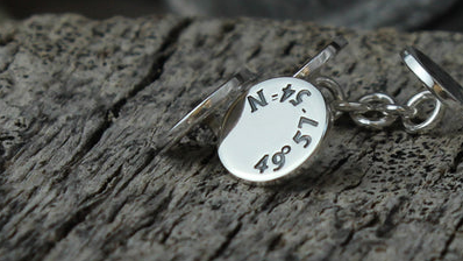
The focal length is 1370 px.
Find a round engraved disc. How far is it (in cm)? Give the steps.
Location: (273, 129)
Endpoints: (227, 168), (319, 91)
Size in pixels = sqrt((319 - 227)^2 + (168 - 91)^2) = 120 px
Actual size: about 1.6 cm
Distance from the camera = focal length * actual size / size in pixels = 1370 * 1.6 / 120 = 18.3 cm
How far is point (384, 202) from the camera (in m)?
0.175
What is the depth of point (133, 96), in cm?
19.7
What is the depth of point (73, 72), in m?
0.201
